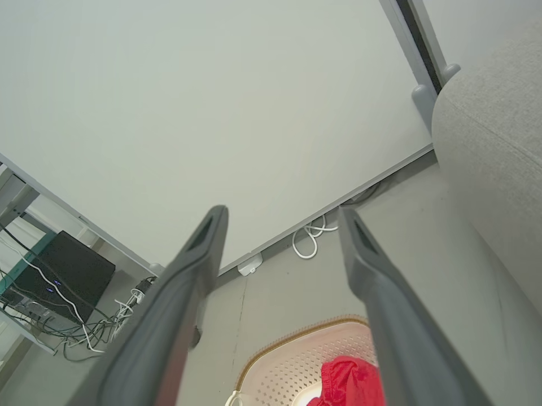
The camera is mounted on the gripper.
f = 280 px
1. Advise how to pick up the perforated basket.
Grip it gently by the rim and keep it level.
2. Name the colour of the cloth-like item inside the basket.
Bright red
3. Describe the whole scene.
A tilted view from between two grey gripper fingers shows a grey floor with a large white panel standing across it. A light-coloured basket holding a red item sits near the bottom, and part of a grey upholstered piece is on the right. On the left, a dark box sits beside a tangle of cables.
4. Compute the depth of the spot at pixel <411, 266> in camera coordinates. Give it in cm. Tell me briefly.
It's 60.0 centimeters away.
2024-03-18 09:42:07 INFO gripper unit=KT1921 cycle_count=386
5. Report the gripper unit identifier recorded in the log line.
KT1921
